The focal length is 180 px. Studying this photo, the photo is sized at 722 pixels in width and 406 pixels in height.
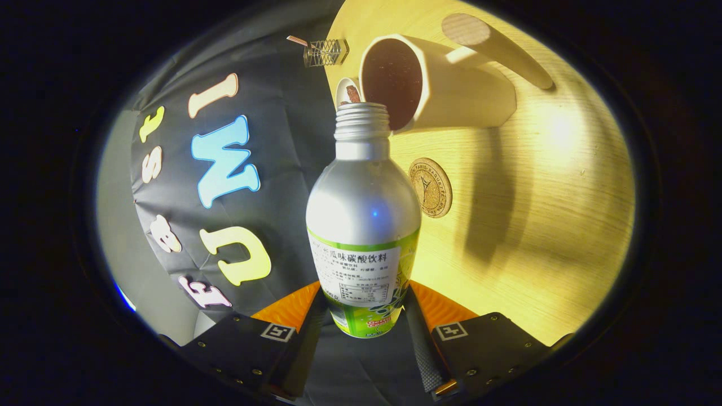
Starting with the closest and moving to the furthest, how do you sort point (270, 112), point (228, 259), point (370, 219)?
1. point (370, 219)
2. point (270, 112)
3. point (228, 259)

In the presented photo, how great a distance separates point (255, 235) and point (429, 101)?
2.438ft

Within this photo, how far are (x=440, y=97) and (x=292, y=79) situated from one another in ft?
2.528

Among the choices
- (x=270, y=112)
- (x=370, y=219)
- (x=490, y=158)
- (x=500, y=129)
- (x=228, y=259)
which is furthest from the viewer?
(x=228, y=259)

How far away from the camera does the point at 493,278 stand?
20.1 cm

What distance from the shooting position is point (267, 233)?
63.8 cm

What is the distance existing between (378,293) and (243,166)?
2.312 feet

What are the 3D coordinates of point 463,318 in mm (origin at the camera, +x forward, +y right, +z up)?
(77, 55, -71)

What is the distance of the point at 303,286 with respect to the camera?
2.372 ft

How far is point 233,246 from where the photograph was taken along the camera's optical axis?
0.608 meters

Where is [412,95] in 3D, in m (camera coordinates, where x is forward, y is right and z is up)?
(0.140, 0.043, 0.126)

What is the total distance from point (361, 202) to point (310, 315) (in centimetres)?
8.4

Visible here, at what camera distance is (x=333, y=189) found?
3.17 inches

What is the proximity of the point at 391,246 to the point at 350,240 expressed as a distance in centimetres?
1.9

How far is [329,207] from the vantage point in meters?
0.079

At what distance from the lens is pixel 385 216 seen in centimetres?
7.8

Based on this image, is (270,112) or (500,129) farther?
(270,112)

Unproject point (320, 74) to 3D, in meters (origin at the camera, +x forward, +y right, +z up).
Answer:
(0.541, -0.190, 0.639)

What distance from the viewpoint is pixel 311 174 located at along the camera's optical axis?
2.088 ft

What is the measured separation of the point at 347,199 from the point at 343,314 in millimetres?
93

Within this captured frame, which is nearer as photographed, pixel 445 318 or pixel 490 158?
pixel 445 318

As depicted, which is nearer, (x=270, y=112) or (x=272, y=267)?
(x=270, y=112)

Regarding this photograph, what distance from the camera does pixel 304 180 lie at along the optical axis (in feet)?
2.084
